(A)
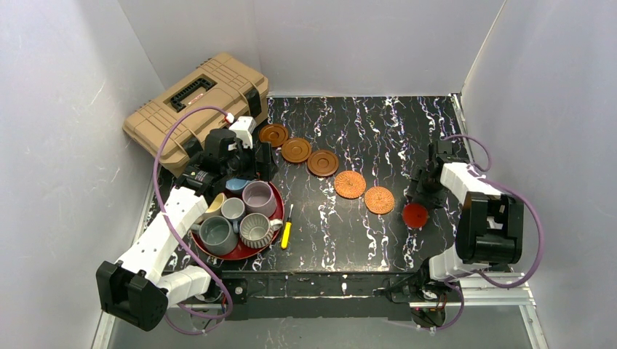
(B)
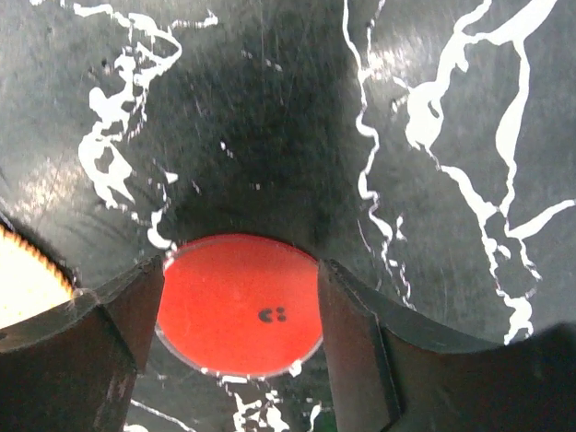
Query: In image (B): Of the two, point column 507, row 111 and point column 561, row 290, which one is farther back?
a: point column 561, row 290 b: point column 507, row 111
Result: a
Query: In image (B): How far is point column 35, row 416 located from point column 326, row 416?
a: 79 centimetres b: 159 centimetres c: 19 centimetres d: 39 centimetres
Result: c
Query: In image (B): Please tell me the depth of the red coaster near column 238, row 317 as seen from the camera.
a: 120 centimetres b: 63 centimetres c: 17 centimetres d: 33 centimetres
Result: c
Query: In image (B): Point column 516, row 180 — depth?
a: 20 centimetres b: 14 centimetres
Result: b
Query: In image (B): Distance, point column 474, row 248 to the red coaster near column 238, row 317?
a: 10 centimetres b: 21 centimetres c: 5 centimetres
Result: a
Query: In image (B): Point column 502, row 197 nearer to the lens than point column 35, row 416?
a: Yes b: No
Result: b
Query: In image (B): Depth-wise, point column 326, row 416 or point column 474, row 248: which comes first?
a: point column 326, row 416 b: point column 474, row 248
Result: b
